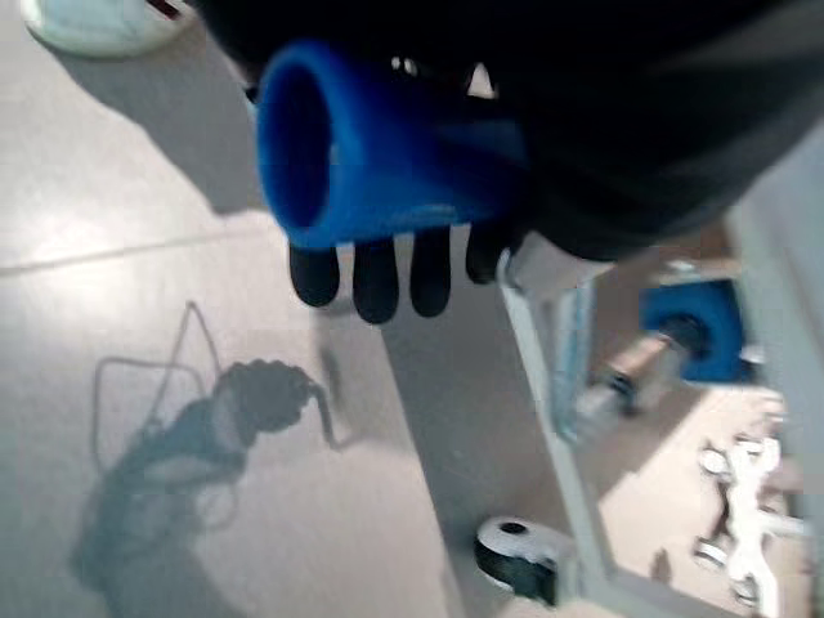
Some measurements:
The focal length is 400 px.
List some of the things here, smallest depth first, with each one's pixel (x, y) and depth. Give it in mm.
1. caster wheel: [523, 558]; 532 mm
2. caster wheel: [708, 554]; 948 mm
3. caster wheel: [713, 461]; 1032 mm

